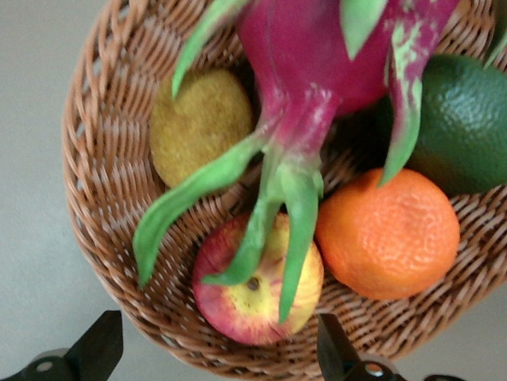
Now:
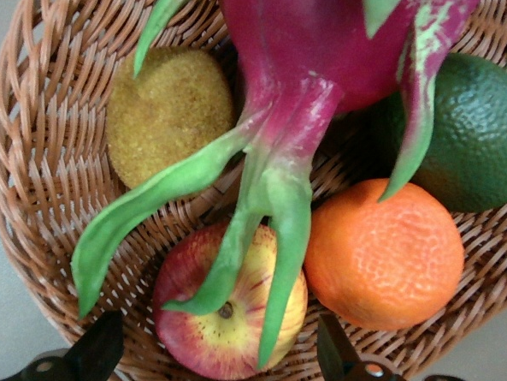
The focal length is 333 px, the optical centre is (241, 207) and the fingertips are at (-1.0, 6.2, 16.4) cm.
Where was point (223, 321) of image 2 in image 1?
[251, 294]
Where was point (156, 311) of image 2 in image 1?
[196, 286]
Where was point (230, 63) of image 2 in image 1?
[248, 76]
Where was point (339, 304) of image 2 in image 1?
[350, 276]
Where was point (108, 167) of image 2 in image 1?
[150, 170]
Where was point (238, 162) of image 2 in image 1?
[259, 161]
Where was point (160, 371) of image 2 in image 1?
[201, 339]
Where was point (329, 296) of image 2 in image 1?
[341, 270]
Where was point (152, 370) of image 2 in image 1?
[194, 338]
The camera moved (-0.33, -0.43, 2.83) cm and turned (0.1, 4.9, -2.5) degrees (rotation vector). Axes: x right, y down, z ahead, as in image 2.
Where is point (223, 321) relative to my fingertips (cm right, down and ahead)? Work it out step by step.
In image 1: (251, 294)
Lens distortion: small
With the camera's turn undone = (251, 294) rotated by (-0.1, -4.9, 2.5) degrees = (219, 294)
Parallax in y = 294 − 321 = -27 px
Pixels from centre = 294 − 207 = 87 px
Depth = (focal length × move down − pixels from centre × move ahead) ÷ parallax = (333 × (-0.43) − 87 × 2.83) ÷ (-27) = (-143.19 − 246.21) ÷ (-27) = -389.4 ÷ (-27) = 14.4 cm
Right of the camera = (x − centre x) × depth ÷ focal length = (223 − 241) × 14.4 ÷ 333 = -0.8 cm
Down from the camera = (y − centre y) × depth ÷ focal length = (321 − 207) × 14.4 ÷ 333 = 4.9 cm
From the fingertips = (right, down, depth) − fingertips = (-0.8, 4.9, 14.4) − (-1.0, 6.2, 16.4) = (0.2, -1.3, -2.0) cm
Between the fingers? maybe
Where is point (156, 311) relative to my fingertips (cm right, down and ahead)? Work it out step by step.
In image 1: (196, 286)
Lens distortion: small
With the camera's turn undone = (196, 286) rotated by (-0.1, -4.9, 2.5) degrees = (163, 285)
Parallax in y = 285 − 311 = -26 px
Pixels from centre = 285 − 207 = 78 px
Depth = (focal length × move down − pixels from centre × move ahead) ÷ parallax = (333 × (-0.43) − 78 × 2.83) ÷ (-26) = (-143.19 − 220.74) ÷ (-26) = -363.93 ÷ (-26) = 14.0 cm
Right of the camera = (x − centre x) × depth ÷ focal length = (156 − 241) × 14.0 ÷ 333 = -3.6 cm
Down from the camera = (y − centre y) × depth ÷ focal length = (311 − 207) × 14.0 ÷ 333 = 4.4 cm
From the fingertips = (right, down, depth) − fingertips = (-3.6, 4.4, 14.0) − (-1.0, 6.2, 16.4) = (-2.6, -1.8, -2.4) cm
Between the fingers? no
